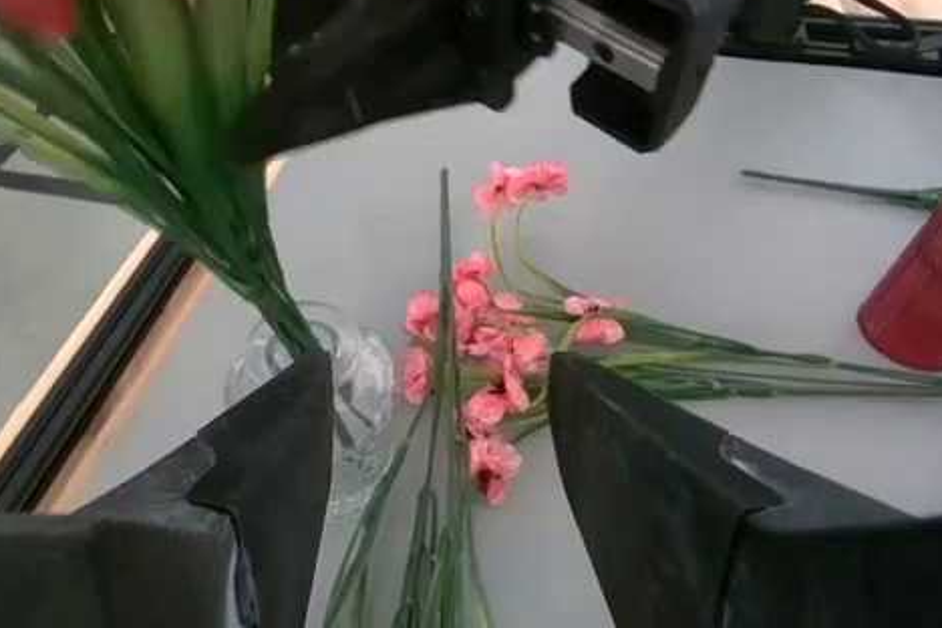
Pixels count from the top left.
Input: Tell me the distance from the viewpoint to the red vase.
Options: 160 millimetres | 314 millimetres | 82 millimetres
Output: 314 millimetres
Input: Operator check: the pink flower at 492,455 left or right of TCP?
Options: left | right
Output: right
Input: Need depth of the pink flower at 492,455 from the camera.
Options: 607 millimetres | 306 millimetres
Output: 306 millimetres
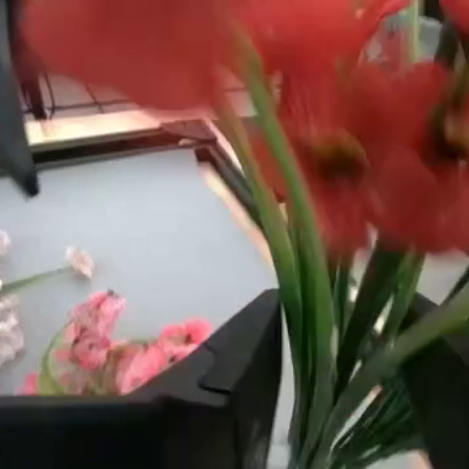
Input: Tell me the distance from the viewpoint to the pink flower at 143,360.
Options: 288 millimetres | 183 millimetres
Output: 288 millimetres
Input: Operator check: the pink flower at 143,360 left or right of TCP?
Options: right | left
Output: left
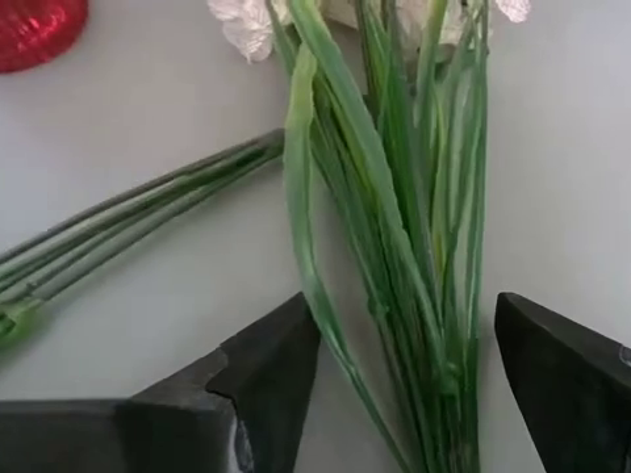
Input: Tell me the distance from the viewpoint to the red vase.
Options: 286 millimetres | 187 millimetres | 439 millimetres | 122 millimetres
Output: 122 millimetres
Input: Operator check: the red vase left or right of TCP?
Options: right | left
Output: left
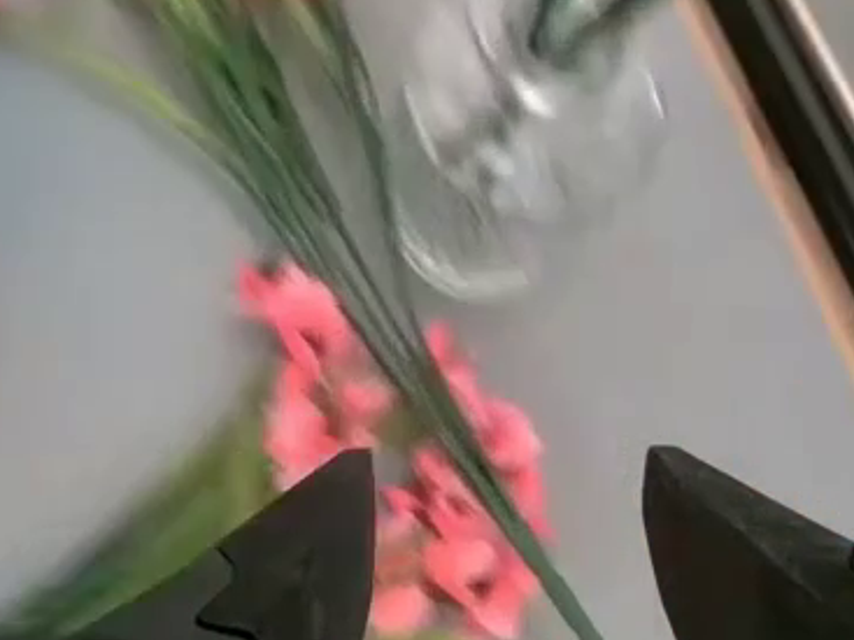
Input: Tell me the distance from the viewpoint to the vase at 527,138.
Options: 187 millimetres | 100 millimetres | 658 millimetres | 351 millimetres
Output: 187 millimetres
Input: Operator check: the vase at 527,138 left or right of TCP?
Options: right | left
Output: right
